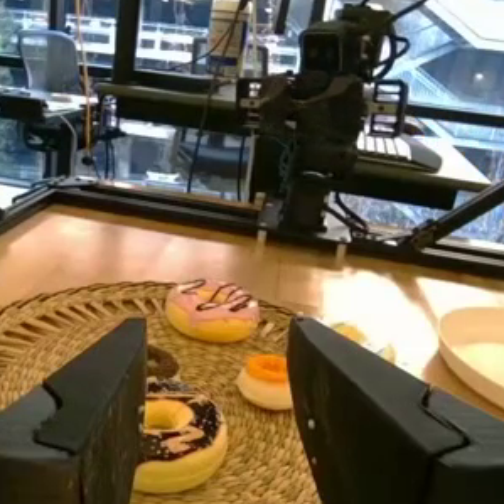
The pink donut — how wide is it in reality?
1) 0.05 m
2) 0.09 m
2

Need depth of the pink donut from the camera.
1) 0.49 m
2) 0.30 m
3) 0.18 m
1

